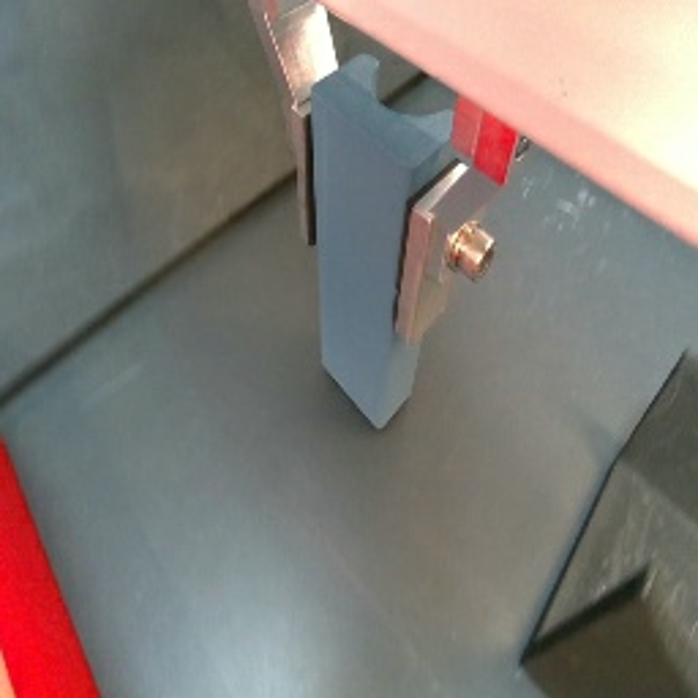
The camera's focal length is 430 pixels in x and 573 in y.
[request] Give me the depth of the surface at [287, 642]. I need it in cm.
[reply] Somewhere near 15.1 cm.
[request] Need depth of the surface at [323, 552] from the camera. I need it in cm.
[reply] Somewhere near 16.5 cm.
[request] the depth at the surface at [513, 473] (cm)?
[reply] That's 17.9 cm.
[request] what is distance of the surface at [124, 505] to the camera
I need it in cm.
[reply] Depth: 17.3 cm.
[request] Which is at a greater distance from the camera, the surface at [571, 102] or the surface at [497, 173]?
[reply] I think the surface at [497, 173].
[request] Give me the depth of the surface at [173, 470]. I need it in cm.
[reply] The depth is 18.0 cm.
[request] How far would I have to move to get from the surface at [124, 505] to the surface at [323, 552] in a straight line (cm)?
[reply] About 8.3 cm apart.
